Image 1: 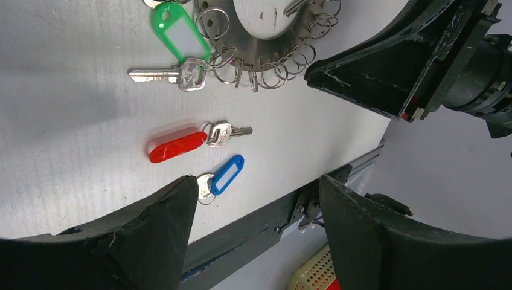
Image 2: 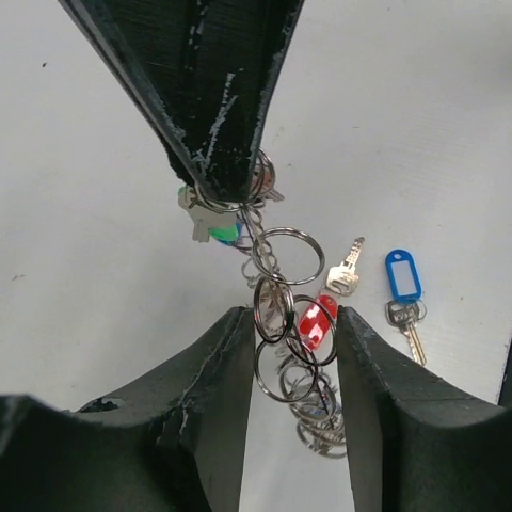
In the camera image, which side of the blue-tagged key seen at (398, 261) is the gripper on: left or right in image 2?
left
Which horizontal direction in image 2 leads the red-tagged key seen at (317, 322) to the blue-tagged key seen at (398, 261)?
right
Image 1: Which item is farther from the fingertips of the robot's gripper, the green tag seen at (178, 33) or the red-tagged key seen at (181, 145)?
green tag
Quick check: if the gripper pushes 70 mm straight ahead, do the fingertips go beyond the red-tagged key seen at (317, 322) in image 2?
no
